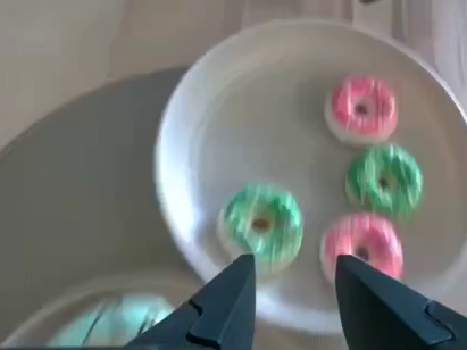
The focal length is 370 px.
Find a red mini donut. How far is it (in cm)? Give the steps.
Pixel: (363, 100)
Endpoints: (325, 109), (395, 109)
Size in the image = 395 - 325 = 70 px
Real size: about 4.3 cm
Depth = focal length * real size / size in the image = 370 * 4.3 / 70 = 22.7 cm
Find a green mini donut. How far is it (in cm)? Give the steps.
Pixel: (385, 181)
Endpoints: (350, 167), (422, 191)
Size in the image = sqrt((422 - 350)^2 + (191 - 167)^2) = 76 px
Real size: about 4.3 cm
Depth = focal length * real size / size in the image = 370 * 4.3 / 76 = 20.9 cm
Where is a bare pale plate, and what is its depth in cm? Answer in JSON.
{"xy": [243, 130], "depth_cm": 22.4}
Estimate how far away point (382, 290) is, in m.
0.080
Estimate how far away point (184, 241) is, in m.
0.184
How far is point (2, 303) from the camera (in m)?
0.190
